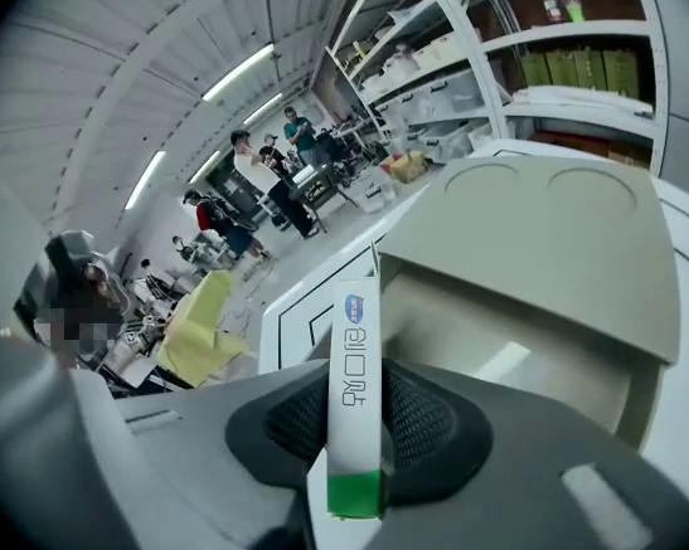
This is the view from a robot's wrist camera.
Compute the norm of the vector from the spot at <433, 125> to the spot at <392, 152>. In metres, please. Reply in plain English.
Answer: Straight-line distance, the spot at <433, 125> to the spot at <392, 152>: 0.88 m.
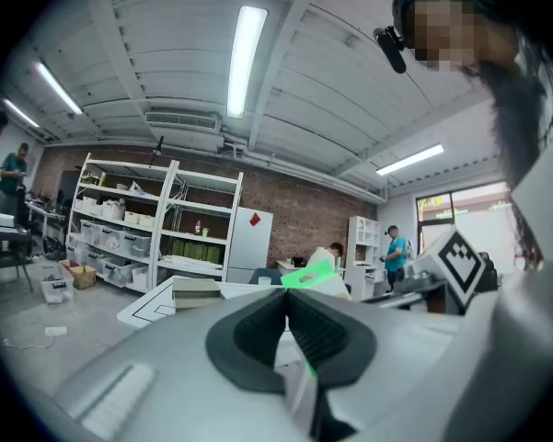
Compute the norm of the vector from the spot at <290, 206> to the spot at <247, 190>. In metres, please. Reply in plain English.
Answer: Straight-line distance, the spot at <290, 206> to the spot at <247, 190>: 0.91 m.
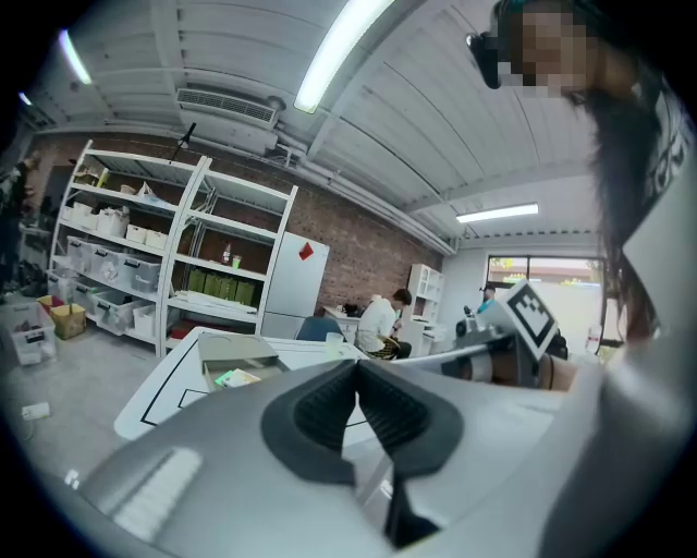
Compute the norm of the vector from the spot at <403, 214> to the spot at <373, 144>. In metres, please. Reply in plain English.
Answer: Straight-line distance, the spot at <403, 214> to the spot at <373, 144>: 1.22 m.
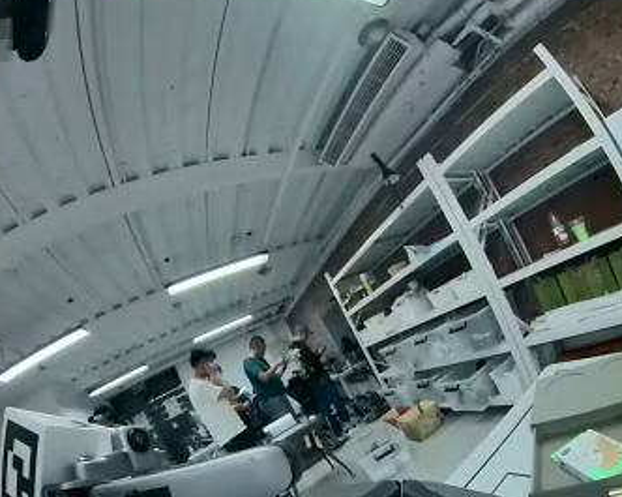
Compute the norm of the vector from the spot at <594, 216> to the spot at <553, 338>. In metres, please. Reply in plain English.
Answer: Straight-line distance, the spot at <594, 216> to the spot at <553, 338>: 0.91 m.
